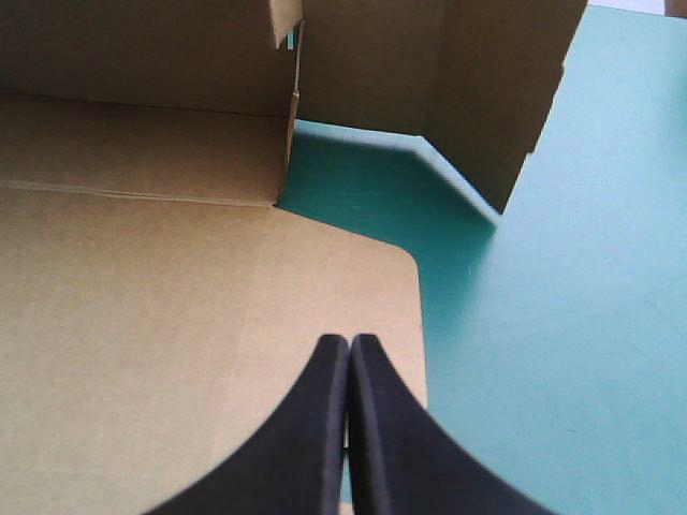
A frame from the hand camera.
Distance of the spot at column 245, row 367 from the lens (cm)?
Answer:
Roughly 27.3 cm from the viewpoint.
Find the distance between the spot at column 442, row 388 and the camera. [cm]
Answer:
It's 27.4 cm away.
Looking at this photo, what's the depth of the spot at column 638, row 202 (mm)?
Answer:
Looks like 392 mm.
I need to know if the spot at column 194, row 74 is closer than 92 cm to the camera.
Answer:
yes
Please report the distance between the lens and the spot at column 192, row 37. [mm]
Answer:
Its depth is about 363 mm.
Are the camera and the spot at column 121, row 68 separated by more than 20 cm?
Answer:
yes
